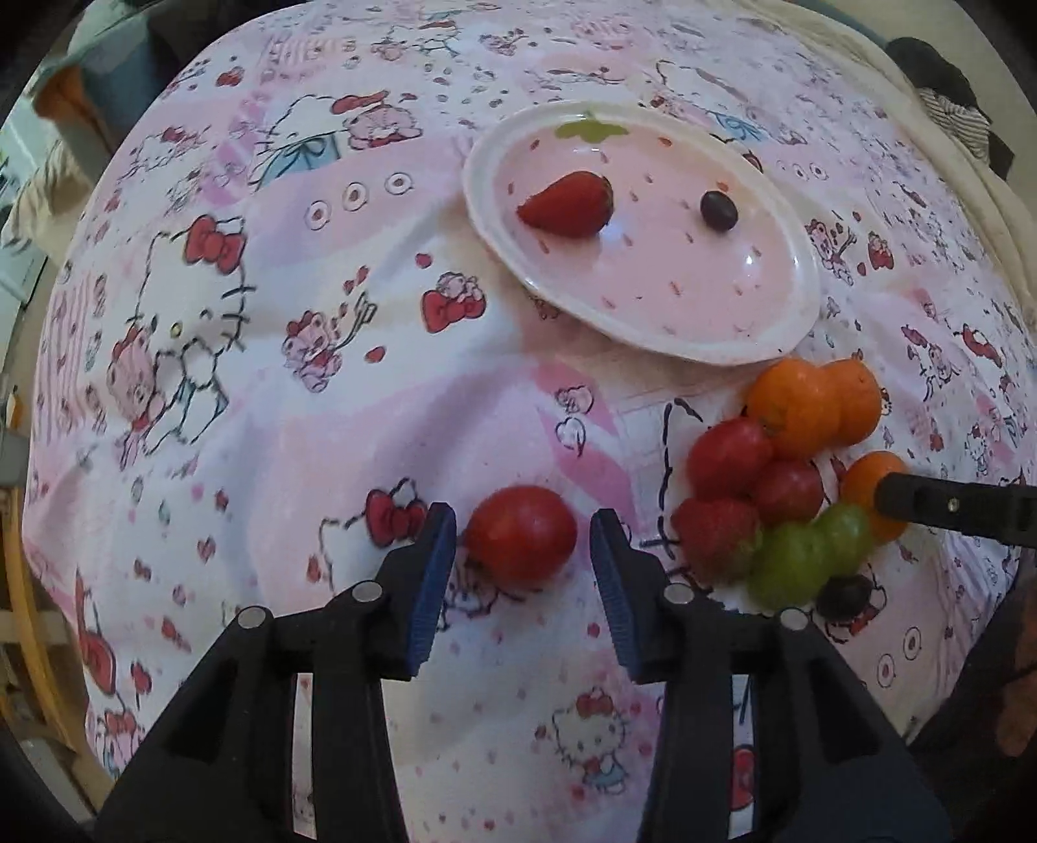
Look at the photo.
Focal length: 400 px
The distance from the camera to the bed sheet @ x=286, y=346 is 6 in.
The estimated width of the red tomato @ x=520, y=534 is 1 in.
